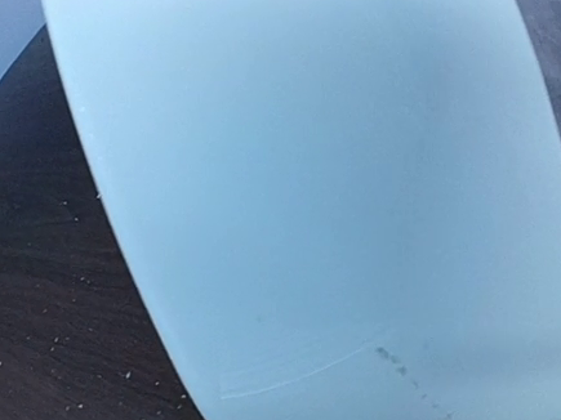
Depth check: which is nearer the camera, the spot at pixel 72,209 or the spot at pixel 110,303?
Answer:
The spot at pixel 110,303 is in front.
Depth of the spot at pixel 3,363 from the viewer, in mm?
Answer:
226 mm or so.
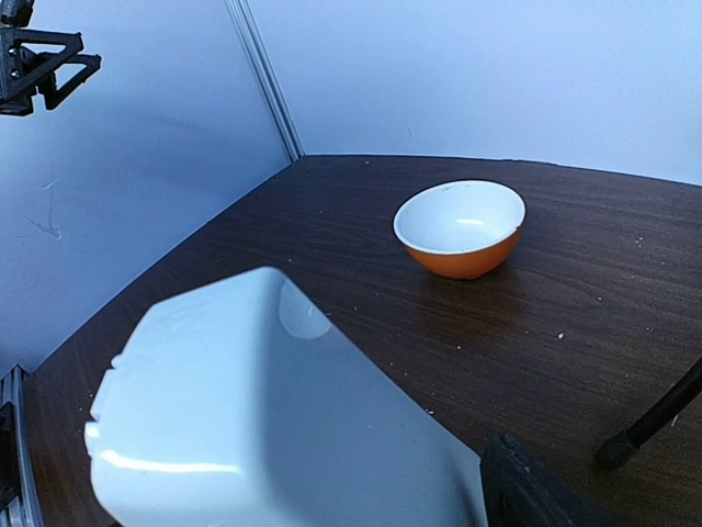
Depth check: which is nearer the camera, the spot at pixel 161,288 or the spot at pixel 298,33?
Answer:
The spot at pixel 161,288 is in front.
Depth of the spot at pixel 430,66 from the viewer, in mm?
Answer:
490 mm or so.
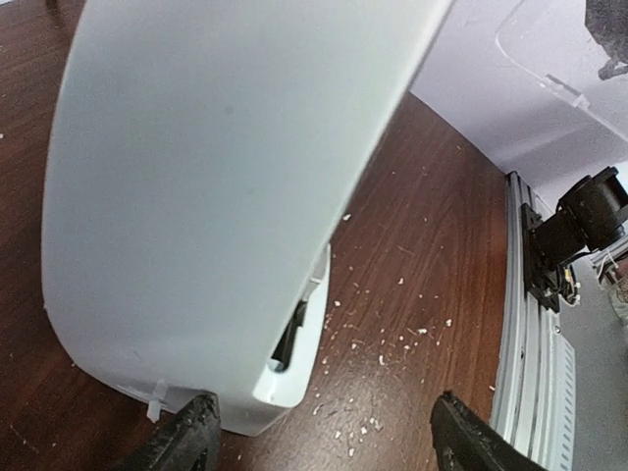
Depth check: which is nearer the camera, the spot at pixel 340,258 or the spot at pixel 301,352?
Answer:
The spot at pixel 301,352 is in front.
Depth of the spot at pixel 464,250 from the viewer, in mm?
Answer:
308 mm or so.
